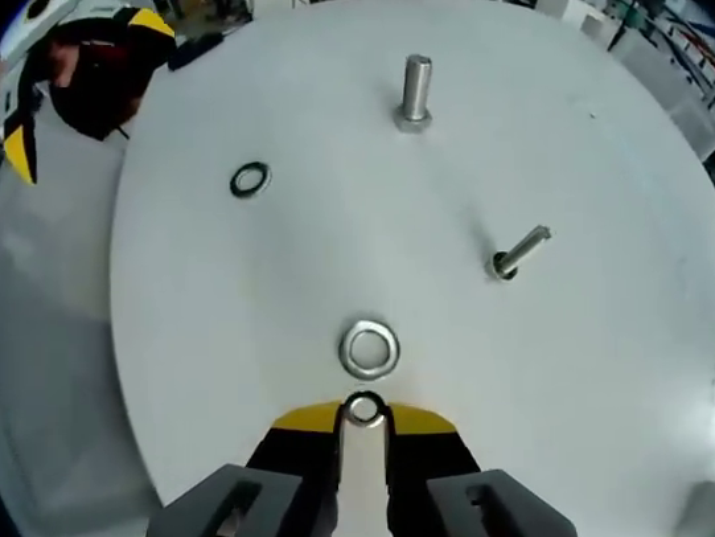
If we keep only the pixel columns to the left of the tiny washer at (x=259, y=168)'s center, is the small washer at (x=372, y=327)'s center kept? no
A lid slides in horizontally and hides the small washer at (x=372, y=327) only after hiding the tiny washer at (x=259, y=168). From which side of the image does it enter: right or left? left
